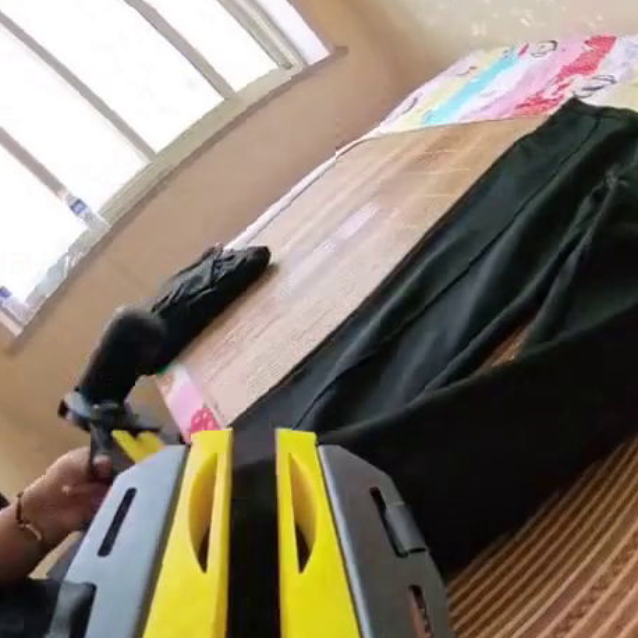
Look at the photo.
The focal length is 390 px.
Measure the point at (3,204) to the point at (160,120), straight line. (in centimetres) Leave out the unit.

76.3

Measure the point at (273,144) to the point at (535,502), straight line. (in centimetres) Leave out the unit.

169.1

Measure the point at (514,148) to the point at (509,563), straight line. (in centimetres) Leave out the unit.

66.1

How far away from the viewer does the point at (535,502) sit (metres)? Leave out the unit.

0.236

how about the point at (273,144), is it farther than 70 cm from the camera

Yep.

